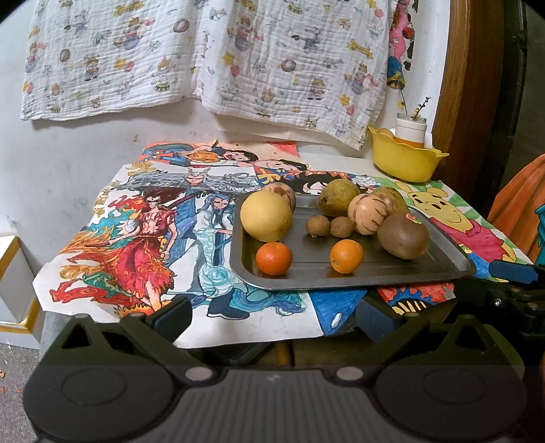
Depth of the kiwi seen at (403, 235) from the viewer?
26.5 cm
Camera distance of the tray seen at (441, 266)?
27.9 cm
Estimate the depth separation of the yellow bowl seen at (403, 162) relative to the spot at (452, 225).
12.6 cm
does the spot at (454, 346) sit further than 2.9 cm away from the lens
Yes
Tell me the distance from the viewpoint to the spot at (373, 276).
23.1 cm
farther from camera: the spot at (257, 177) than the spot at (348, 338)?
Yes
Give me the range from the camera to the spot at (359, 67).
53.3 cm
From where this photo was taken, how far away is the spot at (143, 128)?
54.5 cm
